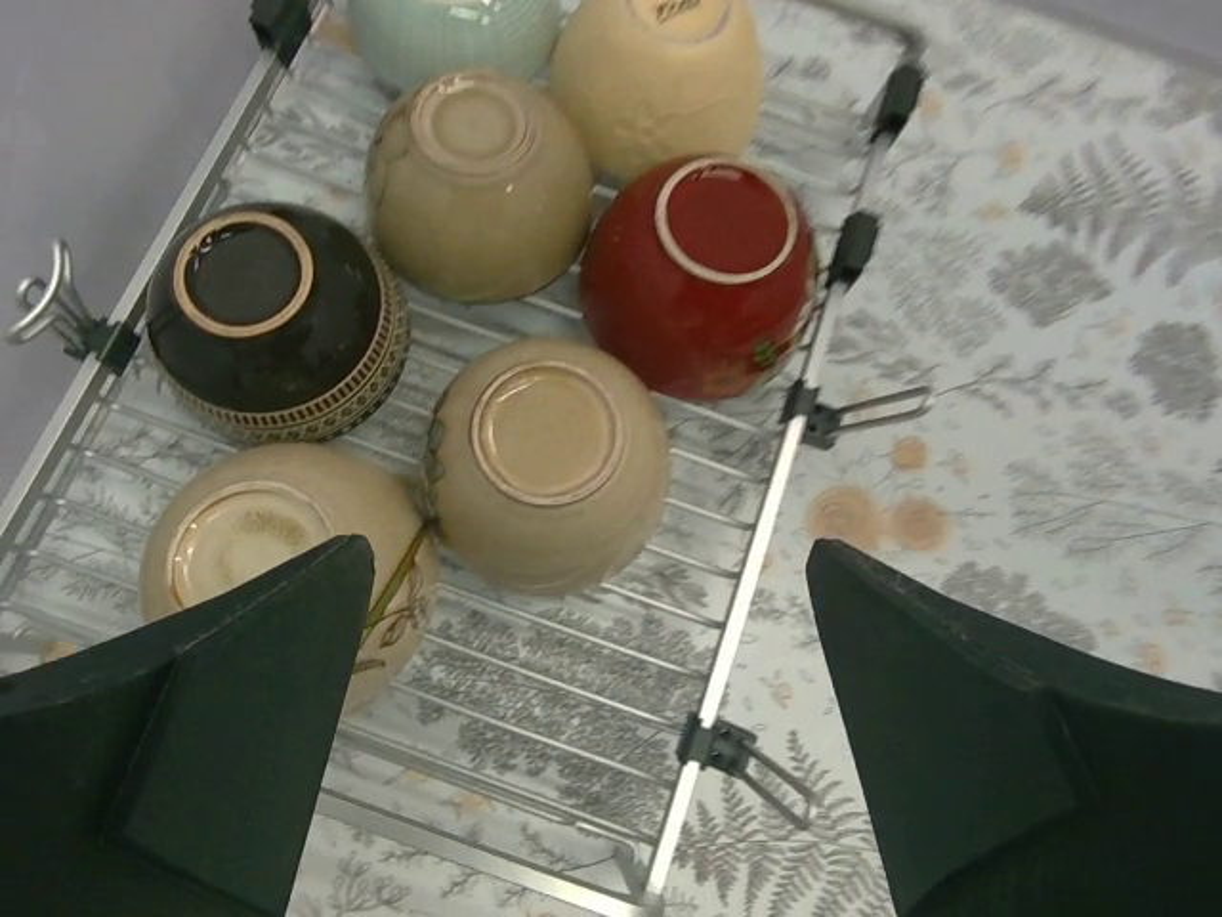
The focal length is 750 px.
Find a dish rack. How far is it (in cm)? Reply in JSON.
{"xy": [516, 755], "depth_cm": 35.6}
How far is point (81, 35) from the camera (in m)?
0.341
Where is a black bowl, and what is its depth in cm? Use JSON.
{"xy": [273, 310], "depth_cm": 28.8}
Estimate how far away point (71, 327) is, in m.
0.299
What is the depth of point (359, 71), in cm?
43.3
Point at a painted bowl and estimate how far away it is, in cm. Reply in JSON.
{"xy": [548, 447], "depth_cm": 28.4}
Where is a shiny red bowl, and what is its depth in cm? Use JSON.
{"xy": [701, 262], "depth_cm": 30.2}
